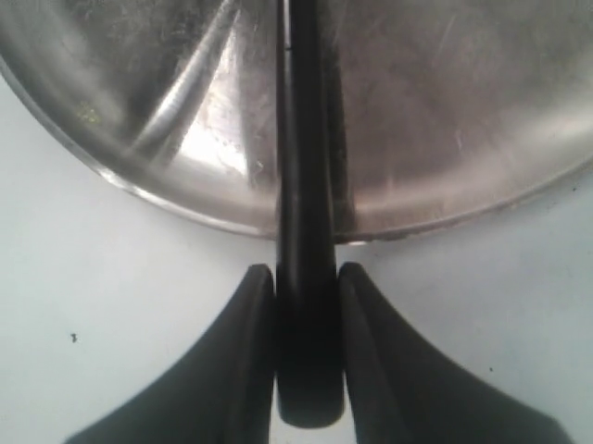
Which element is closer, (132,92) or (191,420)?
(191,420)

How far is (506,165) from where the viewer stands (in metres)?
0.133

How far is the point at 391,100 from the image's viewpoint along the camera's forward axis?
139mm

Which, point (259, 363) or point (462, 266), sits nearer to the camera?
point (259, 363)

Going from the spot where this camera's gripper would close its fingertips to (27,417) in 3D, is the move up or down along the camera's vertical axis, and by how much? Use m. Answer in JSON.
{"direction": "down", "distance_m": 0.050}

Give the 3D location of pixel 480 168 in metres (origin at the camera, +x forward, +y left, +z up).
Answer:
(0.134, -0.054, 0.010)

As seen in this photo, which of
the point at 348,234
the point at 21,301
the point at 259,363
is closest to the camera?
the point at 259,363

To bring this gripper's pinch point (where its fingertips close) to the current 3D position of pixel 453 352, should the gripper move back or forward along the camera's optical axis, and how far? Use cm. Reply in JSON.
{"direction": "forward", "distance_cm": 3.3}

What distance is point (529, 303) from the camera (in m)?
0.150

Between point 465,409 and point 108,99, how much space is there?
125mm

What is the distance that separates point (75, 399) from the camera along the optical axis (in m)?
0.175

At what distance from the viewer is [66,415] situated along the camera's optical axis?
0.575 feet

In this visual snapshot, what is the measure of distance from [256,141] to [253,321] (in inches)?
2.40

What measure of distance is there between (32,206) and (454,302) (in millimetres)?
162

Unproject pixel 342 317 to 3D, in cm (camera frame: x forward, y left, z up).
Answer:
(10.7, -1.1, -2.7)

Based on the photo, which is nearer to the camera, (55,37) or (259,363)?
(259,363)

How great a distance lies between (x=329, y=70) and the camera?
0.455 feet

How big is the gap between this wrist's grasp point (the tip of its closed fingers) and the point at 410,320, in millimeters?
53

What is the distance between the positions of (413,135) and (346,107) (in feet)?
0.072

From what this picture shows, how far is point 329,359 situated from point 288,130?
59 millimetres

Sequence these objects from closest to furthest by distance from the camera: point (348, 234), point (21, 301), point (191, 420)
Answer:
point (191, 420) < point (348, 234) < point (21, 301)

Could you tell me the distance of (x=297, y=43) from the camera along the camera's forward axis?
12.7cm

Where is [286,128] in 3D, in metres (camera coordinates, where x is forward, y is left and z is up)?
(0.122, 0.002, 0.020)

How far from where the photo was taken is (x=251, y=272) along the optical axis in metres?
0.119

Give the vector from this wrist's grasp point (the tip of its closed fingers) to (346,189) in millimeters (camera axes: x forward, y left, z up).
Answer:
(18, -14, 38)

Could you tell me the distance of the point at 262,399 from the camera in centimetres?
10.0

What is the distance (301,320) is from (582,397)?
10.3 centimetres
